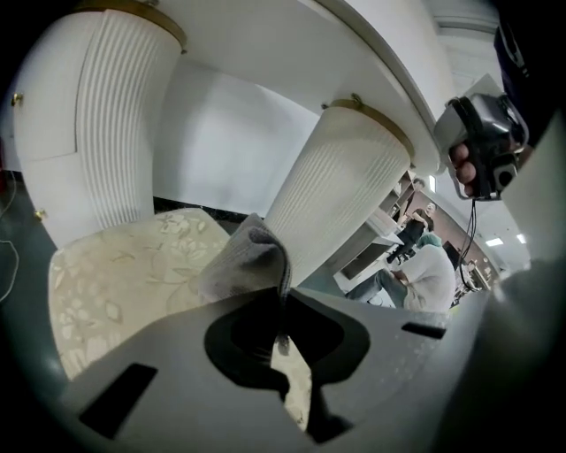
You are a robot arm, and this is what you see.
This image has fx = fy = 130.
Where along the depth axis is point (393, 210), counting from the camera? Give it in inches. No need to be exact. 47 in
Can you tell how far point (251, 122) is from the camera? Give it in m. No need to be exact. 0.48 m
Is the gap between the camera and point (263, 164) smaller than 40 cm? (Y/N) N
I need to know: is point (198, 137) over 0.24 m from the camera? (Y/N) Y
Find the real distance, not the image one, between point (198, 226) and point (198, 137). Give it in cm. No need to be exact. 53 cm
